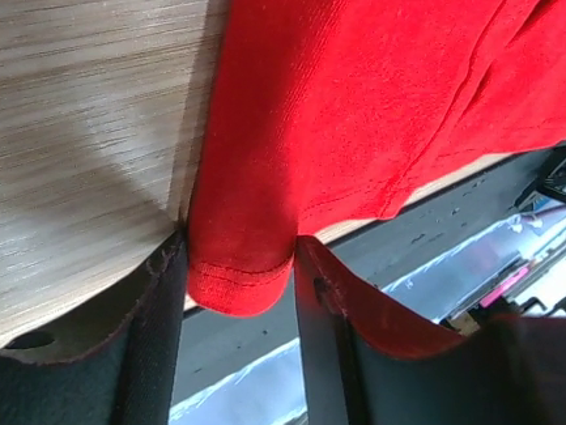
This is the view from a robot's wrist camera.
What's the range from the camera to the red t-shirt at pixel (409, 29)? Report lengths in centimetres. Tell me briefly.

The red t-shirt at pixel (409, 29) is at a depth of 12.3 centimetres.

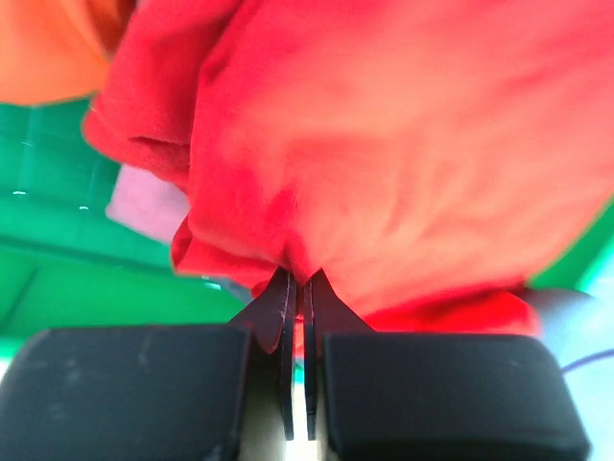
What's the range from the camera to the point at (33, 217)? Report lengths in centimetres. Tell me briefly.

The point at (33, 217) is at a depth of 19.4 centimetres.

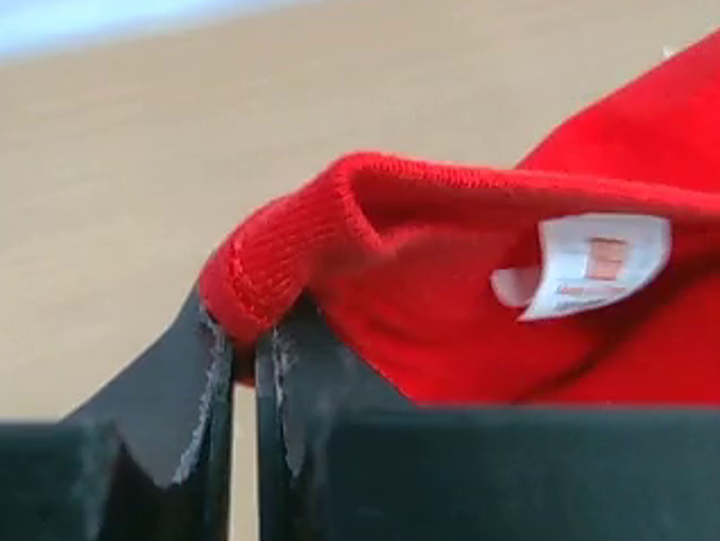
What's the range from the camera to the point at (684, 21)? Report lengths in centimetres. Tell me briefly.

The point at (684, 21) is at a depth of 80.6 centimetres.

